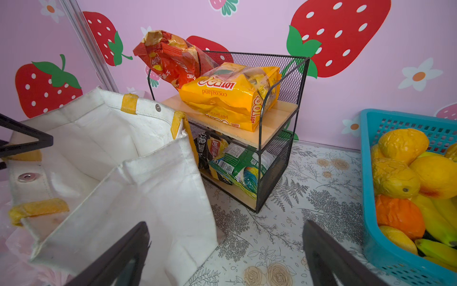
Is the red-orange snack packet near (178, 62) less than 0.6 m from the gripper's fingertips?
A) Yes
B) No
A
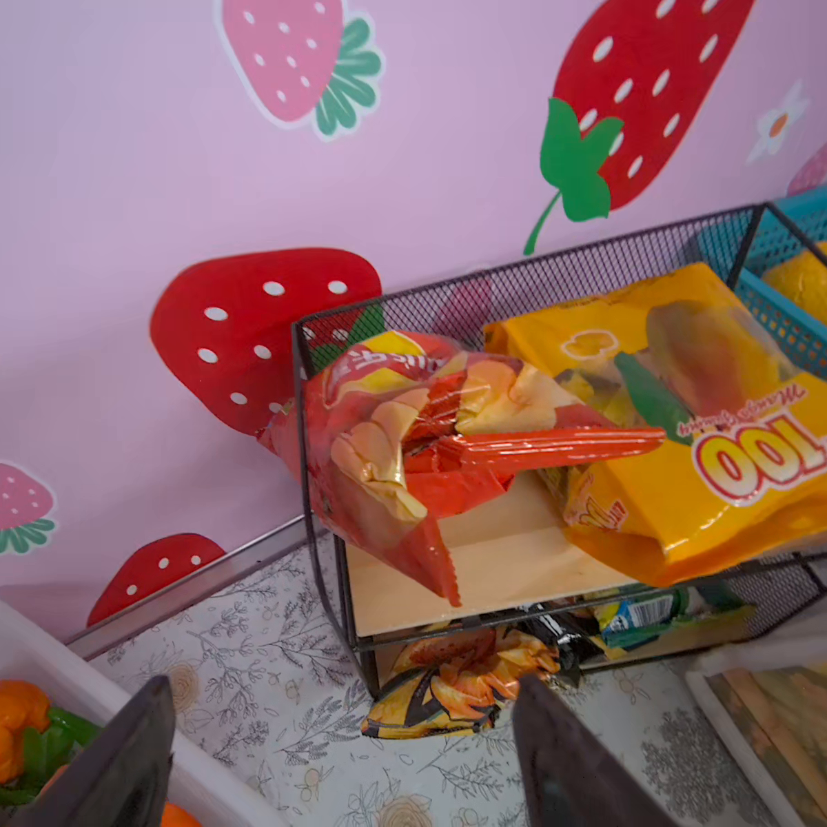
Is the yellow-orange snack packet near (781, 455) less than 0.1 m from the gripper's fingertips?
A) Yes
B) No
B
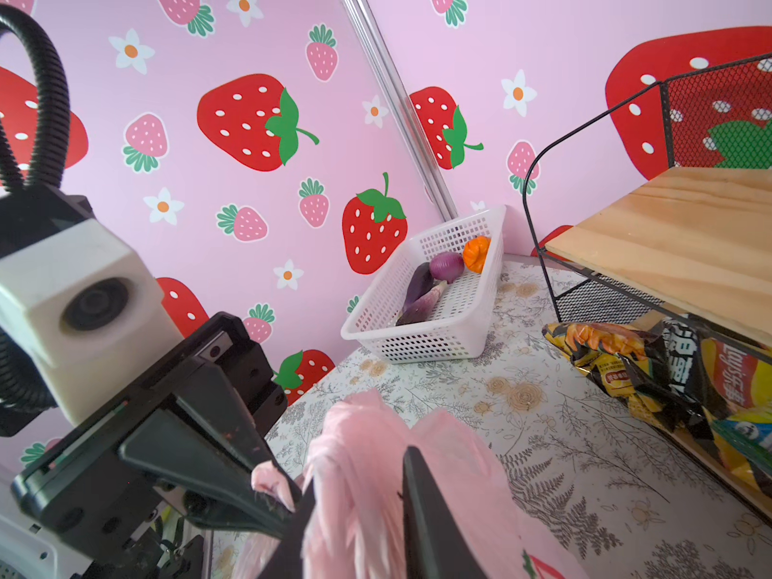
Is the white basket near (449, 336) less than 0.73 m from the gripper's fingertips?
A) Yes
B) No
A
